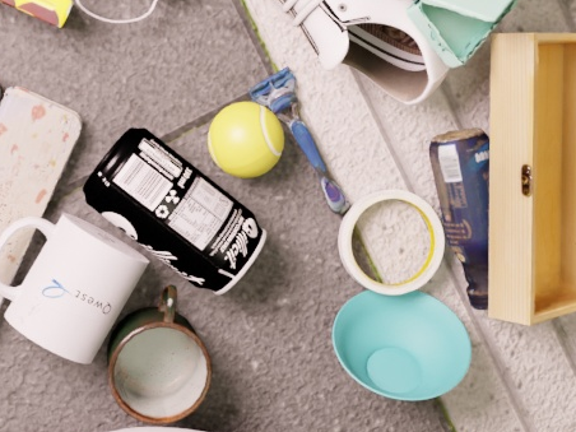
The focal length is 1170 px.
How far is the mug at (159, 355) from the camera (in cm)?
99.4
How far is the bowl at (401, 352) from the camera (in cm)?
103.4
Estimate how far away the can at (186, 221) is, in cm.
98.9
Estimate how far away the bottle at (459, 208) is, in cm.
104.5
